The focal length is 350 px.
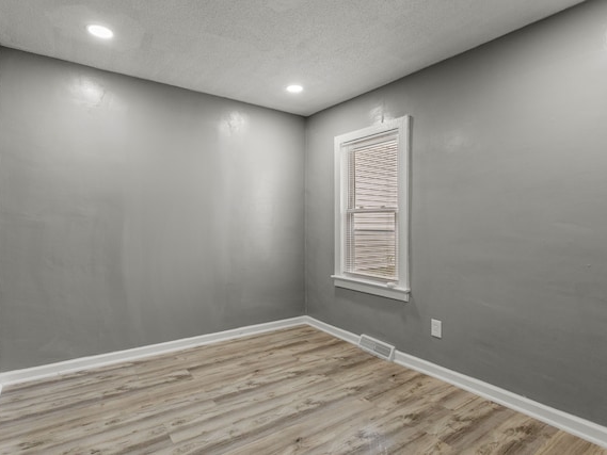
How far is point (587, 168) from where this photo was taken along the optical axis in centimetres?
212

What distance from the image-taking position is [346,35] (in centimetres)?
245

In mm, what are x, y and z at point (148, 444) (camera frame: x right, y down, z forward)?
(-852, 1197, 1924)

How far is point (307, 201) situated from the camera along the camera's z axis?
4.25m

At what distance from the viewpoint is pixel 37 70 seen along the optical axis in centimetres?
267

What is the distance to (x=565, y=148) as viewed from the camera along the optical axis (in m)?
2.20

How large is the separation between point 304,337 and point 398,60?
9.07 ft

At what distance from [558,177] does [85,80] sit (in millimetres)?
3543

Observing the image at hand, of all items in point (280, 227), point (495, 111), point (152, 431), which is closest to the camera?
point (152, 431)

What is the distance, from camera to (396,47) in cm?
261

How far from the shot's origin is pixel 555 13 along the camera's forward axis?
7.28 ft

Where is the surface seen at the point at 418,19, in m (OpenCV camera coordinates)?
(0.73, -1.32, 2.27)

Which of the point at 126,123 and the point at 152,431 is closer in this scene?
the point at 152,431

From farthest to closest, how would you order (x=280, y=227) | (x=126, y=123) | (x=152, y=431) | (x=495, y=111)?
(x=280, y=227) > (x=126, y=123) > (x=495, y=111) > (x=152, y=431)

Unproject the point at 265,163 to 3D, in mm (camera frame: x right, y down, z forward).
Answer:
(-432, -714, 3945)

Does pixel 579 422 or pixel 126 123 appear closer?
pixel 579 422

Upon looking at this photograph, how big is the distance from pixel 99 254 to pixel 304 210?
7.31ft

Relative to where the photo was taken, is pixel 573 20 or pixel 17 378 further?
pixel 17 378

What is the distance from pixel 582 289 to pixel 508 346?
0.61 m

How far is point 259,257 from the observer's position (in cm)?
392

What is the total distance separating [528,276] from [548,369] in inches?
22.8

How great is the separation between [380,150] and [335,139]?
0.60 metres

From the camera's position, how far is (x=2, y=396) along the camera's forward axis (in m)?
2.39
